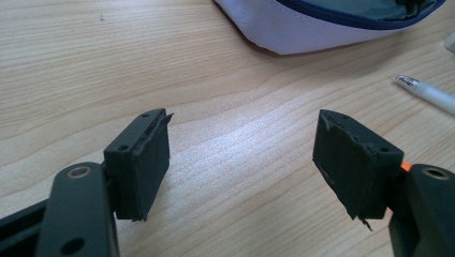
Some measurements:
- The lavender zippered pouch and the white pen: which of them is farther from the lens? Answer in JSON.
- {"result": "white pen"}
